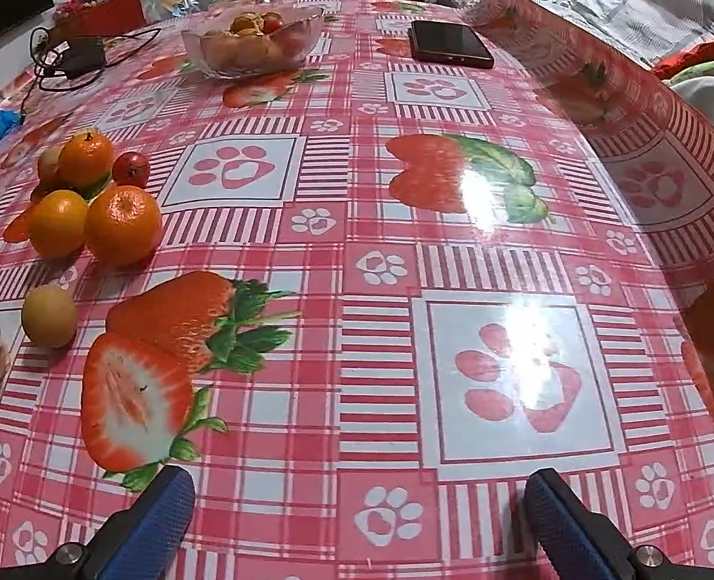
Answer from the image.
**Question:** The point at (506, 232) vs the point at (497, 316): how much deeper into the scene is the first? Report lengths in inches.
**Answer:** ~1.2 in.

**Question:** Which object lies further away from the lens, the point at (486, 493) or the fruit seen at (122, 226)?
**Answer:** The fruit seen at (122, 226).

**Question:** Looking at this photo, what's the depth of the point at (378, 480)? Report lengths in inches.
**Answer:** ~4.2 in.

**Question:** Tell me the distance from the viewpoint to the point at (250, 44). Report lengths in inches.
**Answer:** ~10.5 in.

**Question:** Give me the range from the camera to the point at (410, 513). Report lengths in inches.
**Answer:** ~3.9 in.

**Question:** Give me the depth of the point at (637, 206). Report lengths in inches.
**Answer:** ~7.6 in.

